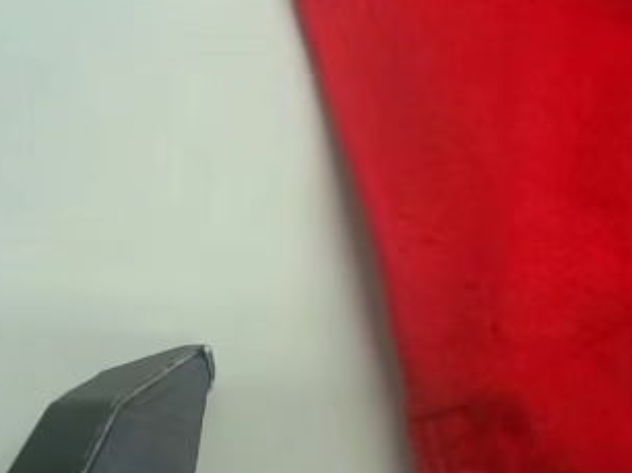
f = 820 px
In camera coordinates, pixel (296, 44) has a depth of 14 cm.
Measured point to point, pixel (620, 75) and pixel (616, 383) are 6 cm apart.
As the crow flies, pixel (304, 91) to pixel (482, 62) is 3 cm.
